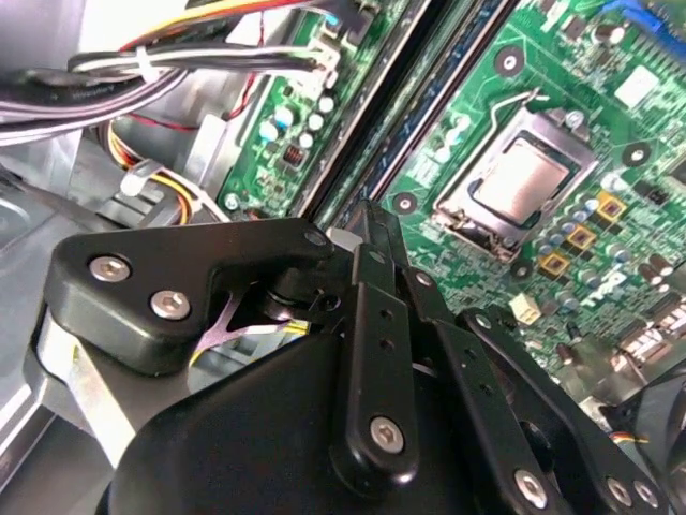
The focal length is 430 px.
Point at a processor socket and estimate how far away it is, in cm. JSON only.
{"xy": [508, 188], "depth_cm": 19.5}
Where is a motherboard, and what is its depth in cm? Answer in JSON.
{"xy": [530, 168], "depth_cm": 19.0}
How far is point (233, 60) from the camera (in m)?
0.13
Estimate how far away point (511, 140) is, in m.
0.18
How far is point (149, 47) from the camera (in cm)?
12.7
